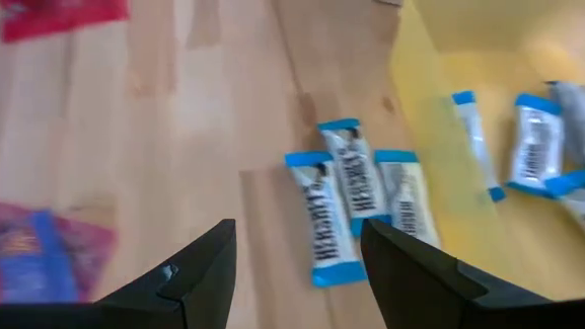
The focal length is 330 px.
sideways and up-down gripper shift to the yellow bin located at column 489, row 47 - right by 0.180 m, up by 0.065 m
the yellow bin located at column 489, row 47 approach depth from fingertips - 0.222 m
